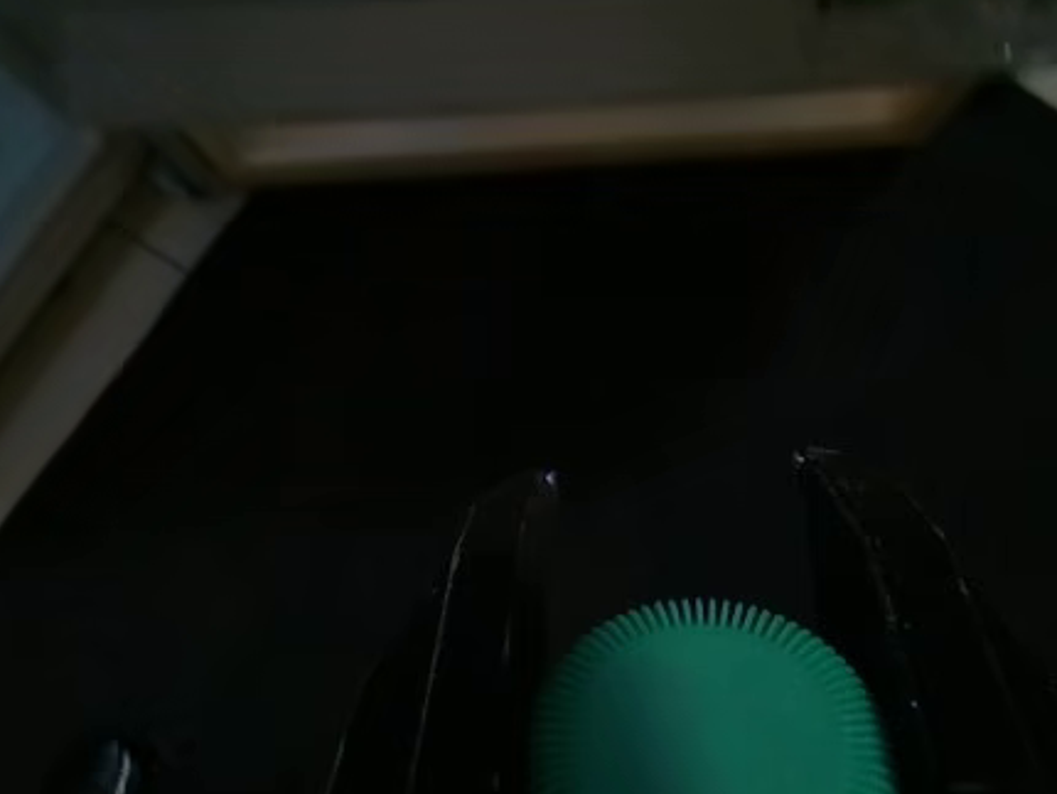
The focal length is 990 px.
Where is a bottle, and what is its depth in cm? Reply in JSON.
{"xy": [711, 755], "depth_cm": 6.9}
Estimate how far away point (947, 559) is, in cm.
8.3
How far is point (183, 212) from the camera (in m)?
0.684
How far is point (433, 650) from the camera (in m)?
0.076
